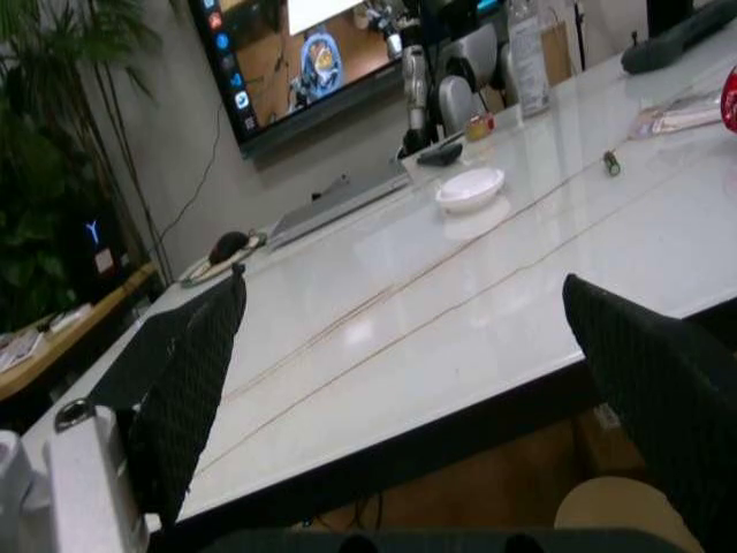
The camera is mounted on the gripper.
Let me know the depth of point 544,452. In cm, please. The depth of point 544,452 is 116.9 centimetres.
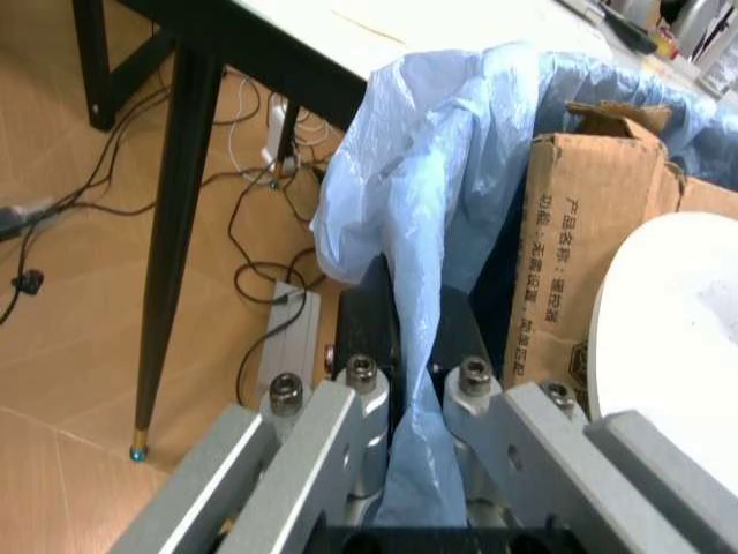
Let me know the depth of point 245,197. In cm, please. The depth of point 245,197 is 120.4 centimetres.
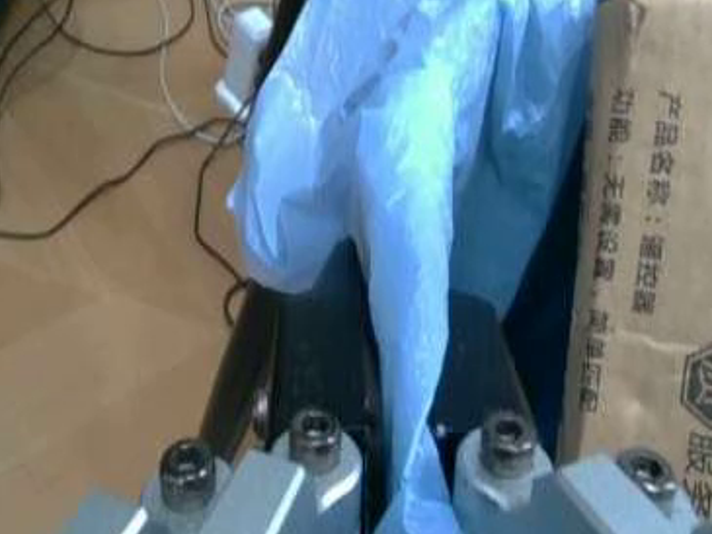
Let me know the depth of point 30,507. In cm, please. The depth of point 30,507 is 81.3 centimetres.
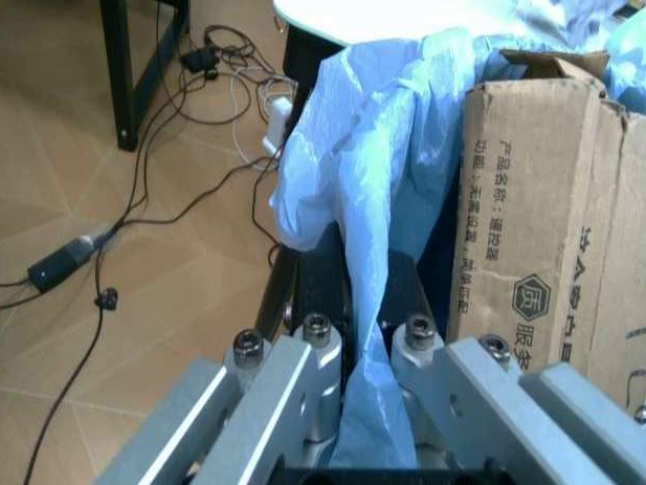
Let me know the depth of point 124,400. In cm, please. The depth of point 124,400 is 78.4 centimetres.
